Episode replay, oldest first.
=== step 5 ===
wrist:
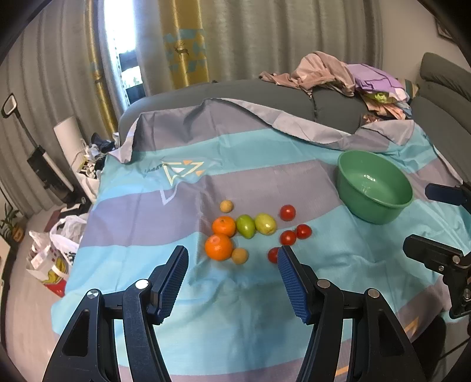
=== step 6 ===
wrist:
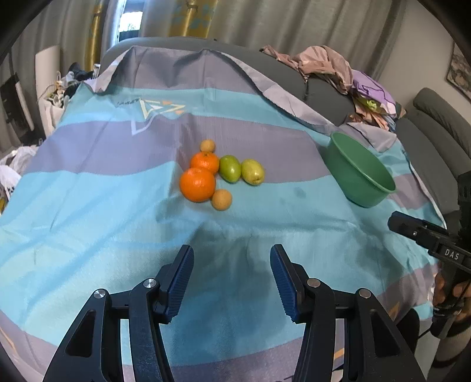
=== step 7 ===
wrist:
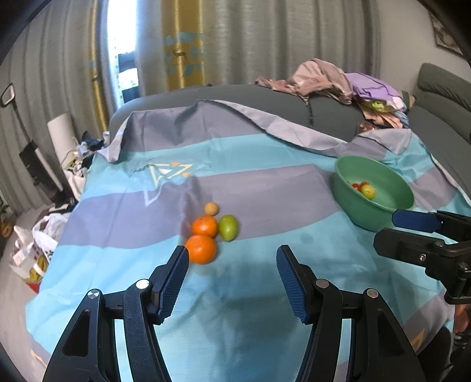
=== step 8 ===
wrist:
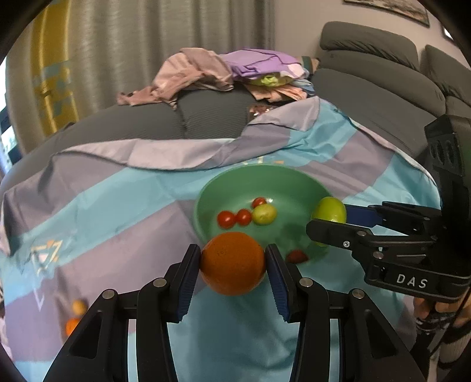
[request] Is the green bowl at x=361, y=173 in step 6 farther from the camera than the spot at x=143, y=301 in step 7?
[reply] yes
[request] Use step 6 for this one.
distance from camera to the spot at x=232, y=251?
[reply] around 18.3 cm
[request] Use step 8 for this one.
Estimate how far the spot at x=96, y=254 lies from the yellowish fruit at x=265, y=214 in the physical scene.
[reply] around 30.3 cm
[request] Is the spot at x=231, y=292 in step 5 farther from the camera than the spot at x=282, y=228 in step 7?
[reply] no
